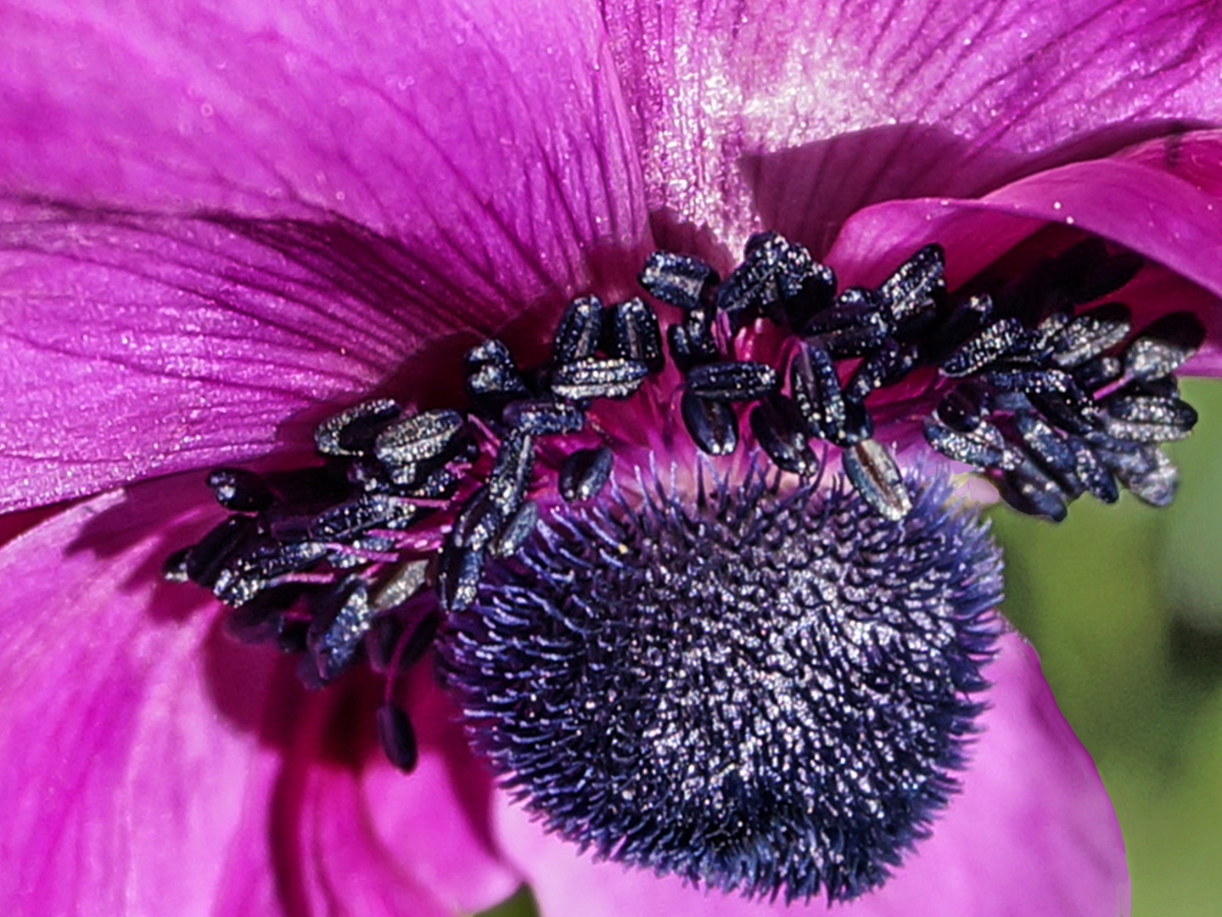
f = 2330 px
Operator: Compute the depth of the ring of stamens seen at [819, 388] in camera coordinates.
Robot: 4.9 cm from the camera.
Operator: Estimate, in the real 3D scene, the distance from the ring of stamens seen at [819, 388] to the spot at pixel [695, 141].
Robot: They're about 0.6 cm apart.
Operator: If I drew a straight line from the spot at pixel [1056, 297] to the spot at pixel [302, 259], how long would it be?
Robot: ~1.6 cm
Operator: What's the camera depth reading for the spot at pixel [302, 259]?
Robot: Looks like 4.6 cm.
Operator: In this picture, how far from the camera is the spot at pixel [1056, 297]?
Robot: It's about 4.9 cm away.
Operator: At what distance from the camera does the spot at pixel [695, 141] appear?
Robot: I'd estimate 4.9 cm.
